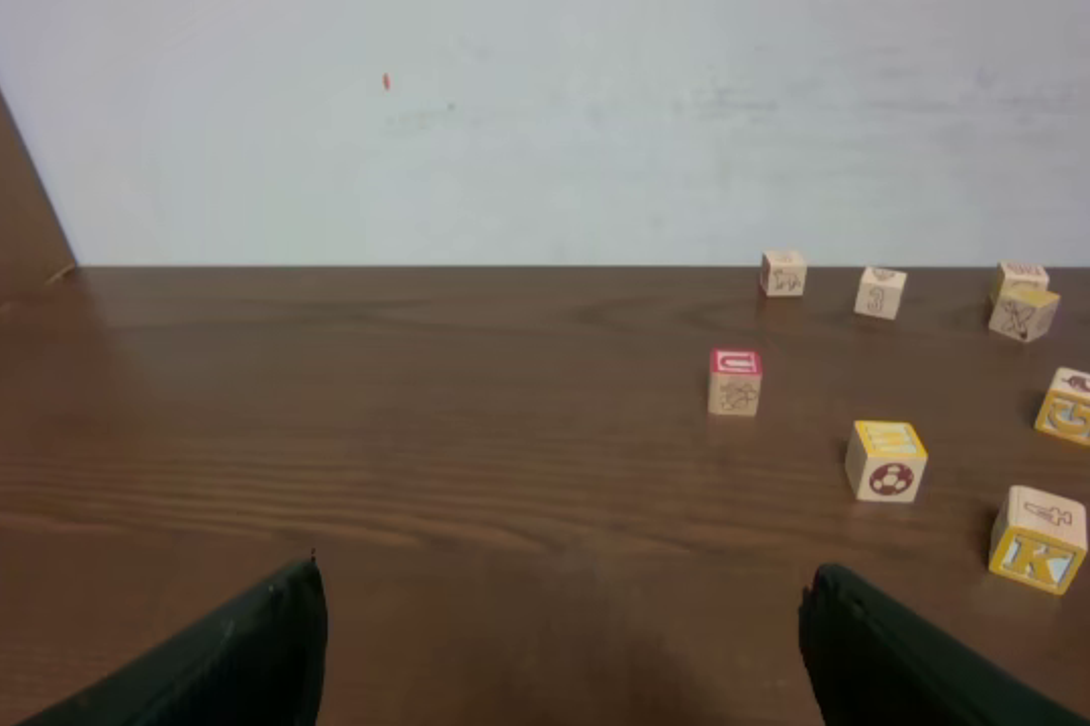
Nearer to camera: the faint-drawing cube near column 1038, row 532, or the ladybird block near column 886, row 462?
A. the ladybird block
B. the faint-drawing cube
B
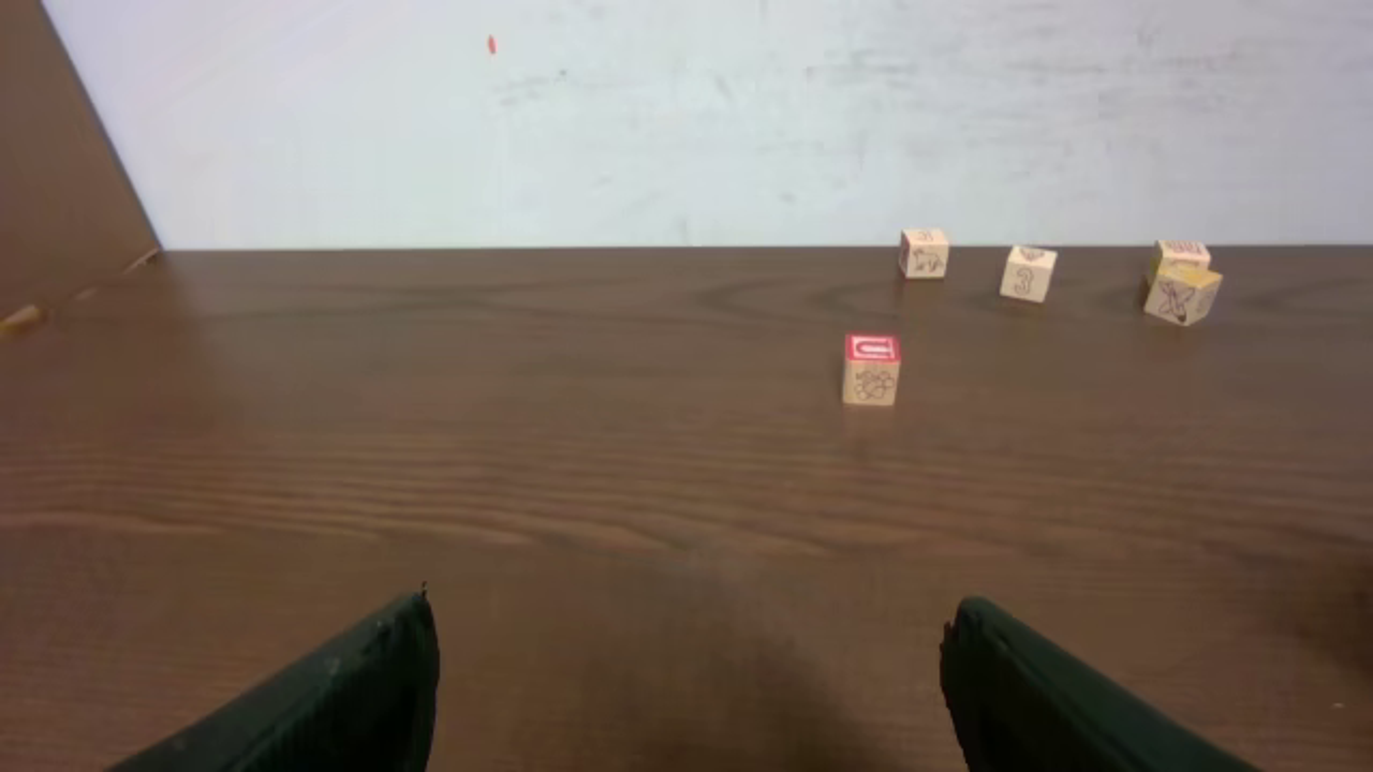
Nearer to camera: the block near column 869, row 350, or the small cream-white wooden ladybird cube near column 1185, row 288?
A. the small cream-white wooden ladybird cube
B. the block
B
